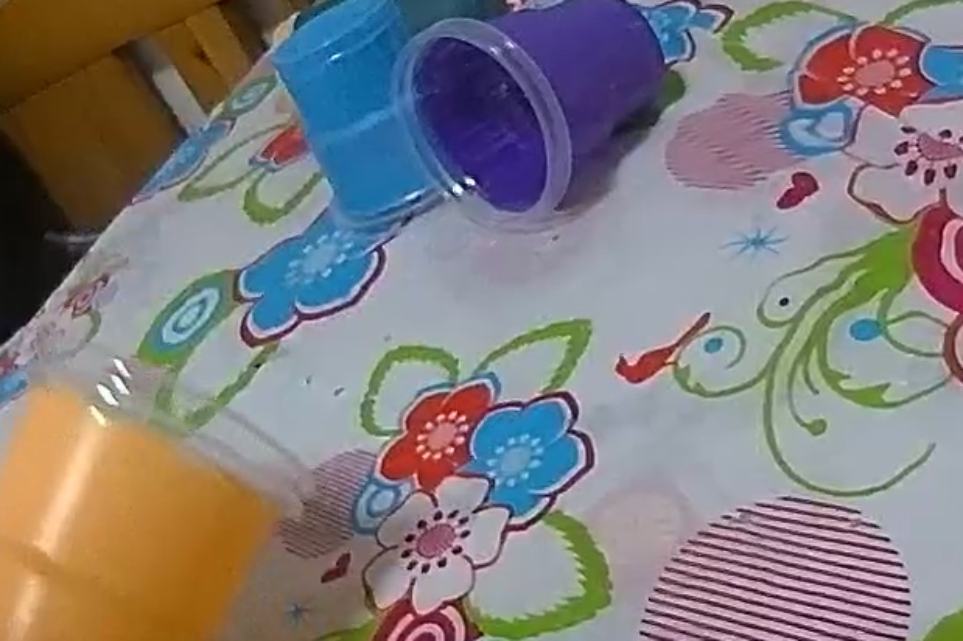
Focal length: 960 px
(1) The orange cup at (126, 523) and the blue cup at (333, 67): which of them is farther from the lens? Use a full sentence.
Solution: Measured from the camera, the farther of the orange cup at (126, 523) and the blue cup at (333, 67) is the blue cup.
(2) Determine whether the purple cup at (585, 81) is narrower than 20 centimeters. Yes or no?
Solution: yes
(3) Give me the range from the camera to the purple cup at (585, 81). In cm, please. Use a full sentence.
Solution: The distance from the camera to the purple cup at (585, 81) is 30.7 centimeters.
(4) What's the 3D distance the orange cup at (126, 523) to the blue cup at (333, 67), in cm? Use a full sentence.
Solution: In the real scene, the orange cup at (126, 523) and the blue cup at (333, 67) are separated by 22.1 centimeters, point to point.
